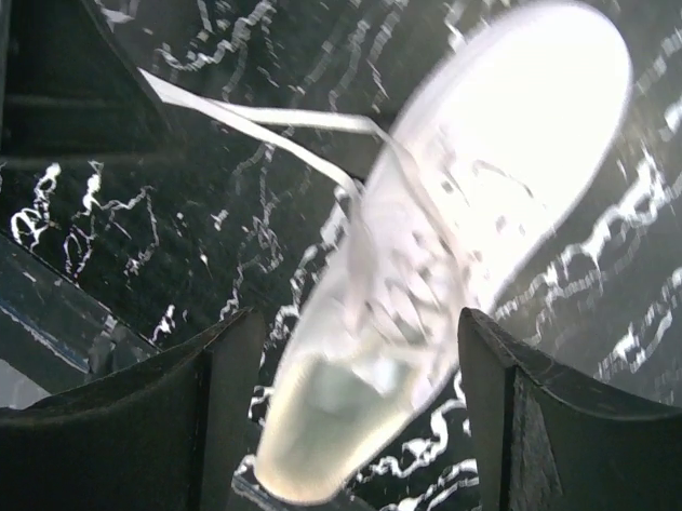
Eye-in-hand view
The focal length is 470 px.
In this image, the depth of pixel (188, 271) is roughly 0.357 metres.
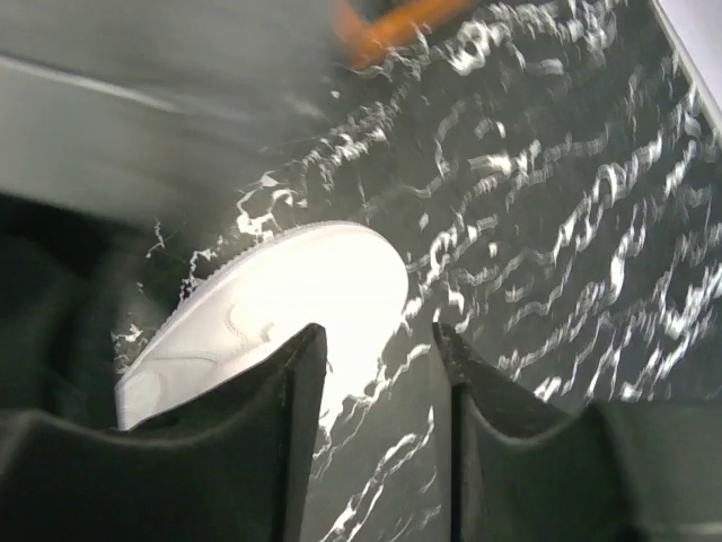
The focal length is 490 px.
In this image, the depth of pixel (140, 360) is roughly 0.264 metres.
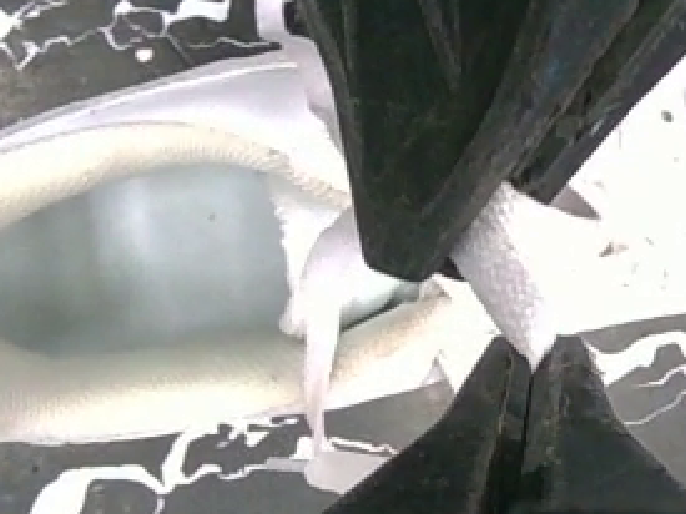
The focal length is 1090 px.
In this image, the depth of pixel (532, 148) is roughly 0.137 metres.
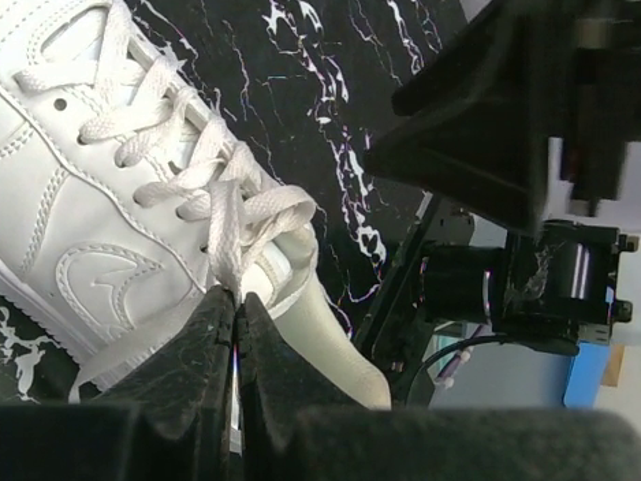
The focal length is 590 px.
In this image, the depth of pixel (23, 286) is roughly 0.201 metres.
